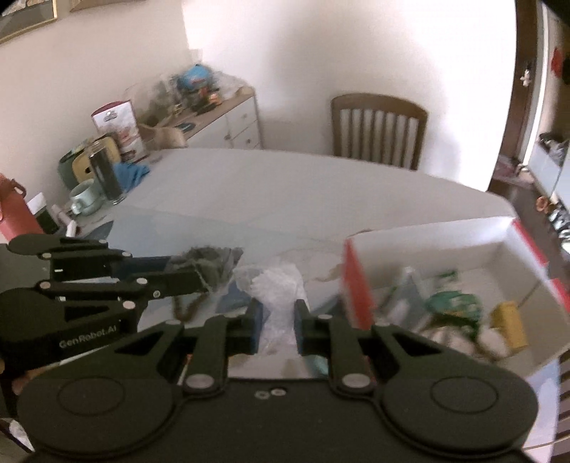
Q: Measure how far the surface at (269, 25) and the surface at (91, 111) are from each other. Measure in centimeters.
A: 87.1 centimeters
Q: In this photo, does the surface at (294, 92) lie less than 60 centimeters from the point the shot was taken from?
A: No
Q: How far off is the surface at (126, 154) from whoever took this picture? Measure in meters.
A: 0.761 meters
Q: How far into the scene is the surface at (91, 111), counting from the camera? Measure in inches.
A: 28.4 inches
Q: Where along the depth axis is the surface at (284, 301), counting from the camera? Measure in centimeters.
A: 13.0 centimeters
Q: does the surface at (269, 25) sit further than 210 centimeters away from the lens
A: No
